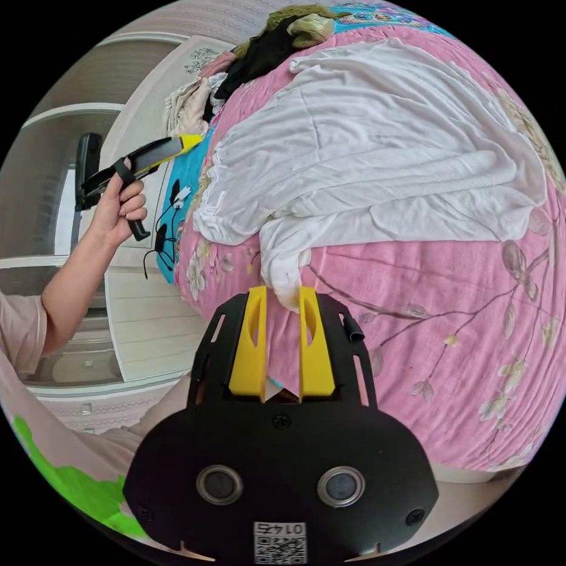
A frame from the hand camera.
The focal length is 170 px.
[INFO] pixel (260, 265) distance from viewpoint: 24cm
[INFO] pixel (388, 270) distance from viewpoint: 13cm
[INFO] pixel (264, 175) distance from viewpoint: 23cm
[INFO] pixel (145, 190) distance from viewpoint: 64cm
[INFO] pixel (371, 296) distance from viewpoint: 14cm
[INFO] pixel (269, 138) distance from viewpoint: 23cm
